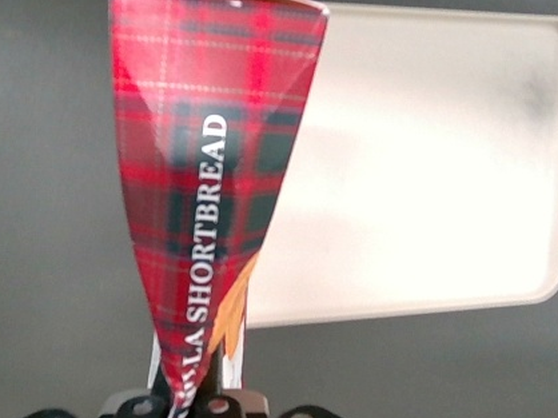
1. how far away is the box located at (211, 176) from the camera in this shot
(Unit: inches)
Around 4.0 in.
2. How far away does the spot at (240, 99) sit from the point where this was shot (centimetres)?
Around 9.8 cm.
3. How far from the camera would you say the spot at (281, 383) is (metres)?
Around 0.467 m.
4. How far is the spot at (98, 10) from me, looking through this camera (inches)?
Around 14.7 in.
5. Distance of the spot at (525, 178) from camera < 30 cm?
No.
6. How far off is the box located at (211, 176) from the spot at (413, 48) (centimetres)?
Around 39.8 cm.
